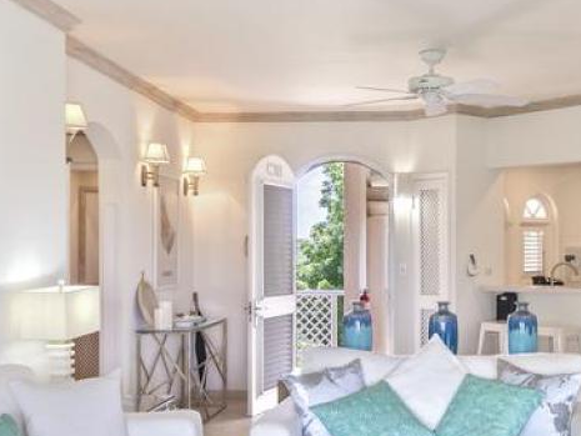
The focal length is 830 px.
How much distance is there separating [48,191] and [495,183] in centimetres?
397

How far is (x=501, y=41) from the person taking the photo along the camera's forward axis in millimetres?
4723

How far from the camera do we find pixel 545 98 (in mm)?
6332

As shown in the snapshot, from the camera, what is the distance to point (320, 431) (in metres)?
3.45

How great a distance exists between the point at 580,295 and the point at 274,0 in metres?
3.59

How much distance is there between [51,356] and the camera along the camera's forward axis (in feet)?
14.2

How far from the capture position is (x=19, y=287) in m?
4.22

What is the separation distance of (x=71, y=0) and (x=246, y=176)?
3.21 m

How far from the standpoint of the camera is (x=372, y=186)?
9.12 m

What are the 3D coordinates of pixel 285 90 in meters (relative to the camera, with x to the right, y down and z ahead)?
(0.05, -0.94, 6.34)

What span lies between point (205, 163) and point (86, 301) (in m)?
3.38

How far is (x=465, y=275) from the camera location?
22.2 feet

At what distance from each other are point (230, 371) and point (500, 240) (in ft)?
8.81

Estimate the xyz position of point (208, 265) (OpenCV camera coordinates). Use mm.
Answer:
(-619, 430, 7438)

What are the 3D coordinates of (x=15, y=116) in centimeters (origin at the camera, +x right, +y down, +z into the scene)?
(-122, -46, 418)

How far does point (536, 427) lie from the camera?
333cm

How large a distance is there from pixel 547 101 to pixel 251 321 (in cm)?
290

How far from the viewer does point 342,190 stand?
8.31m
